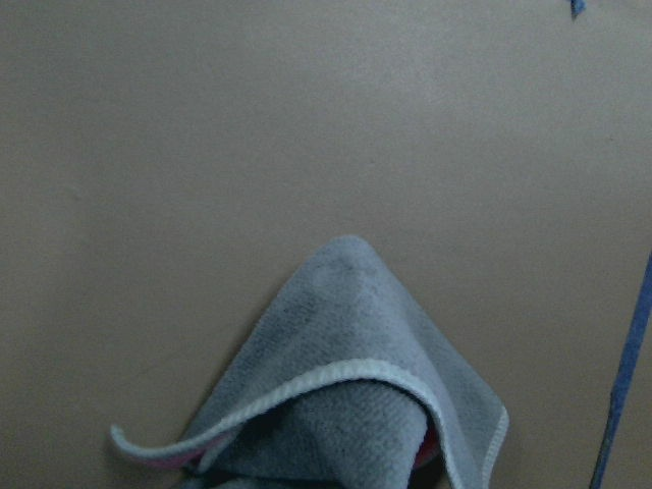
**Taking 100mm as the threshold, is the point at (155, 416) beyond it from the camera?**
yes

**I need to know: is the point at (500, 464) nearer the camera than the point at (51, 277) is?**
no

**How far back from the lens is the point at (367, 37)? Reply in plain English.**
The point at (367, 37) appears at a camera distance of 223mm.

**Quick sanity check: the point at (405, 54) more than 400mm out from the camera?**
no

